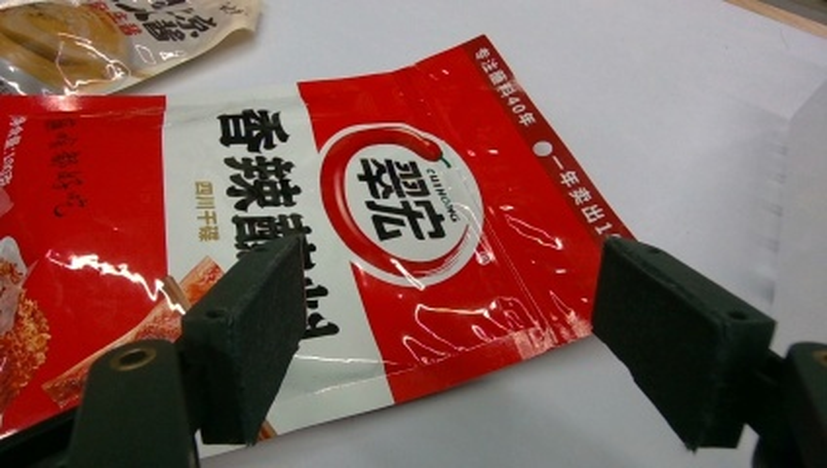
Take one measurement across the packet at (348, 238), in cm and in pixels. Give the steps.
Actual span: about 19.3 cm
Edges: (27, 279), (607, 206)
Span in the image = sqrt((607 - 27)^2 + (279 - 206)^2) = 585 px
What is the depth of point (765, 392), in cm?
6.4
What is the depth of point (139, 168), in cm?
15.0
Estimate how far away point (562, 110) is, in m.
0.224
